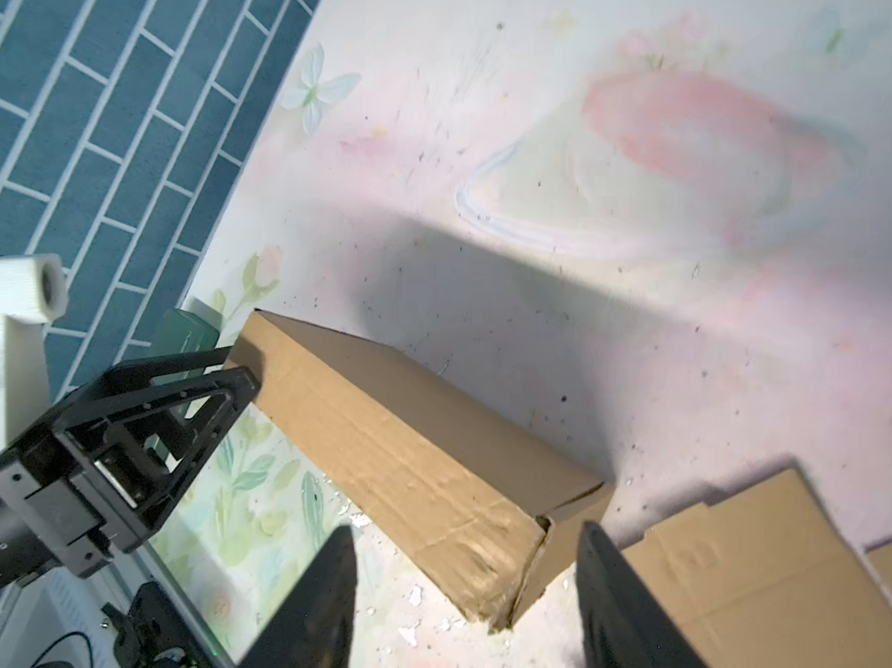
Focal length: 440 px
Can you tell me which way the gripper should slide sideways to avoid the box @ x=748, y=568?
left

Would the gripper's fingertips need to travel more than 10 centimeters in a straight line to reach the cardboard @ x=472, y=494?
no

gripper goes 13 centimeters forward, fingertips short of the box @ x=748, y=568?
no

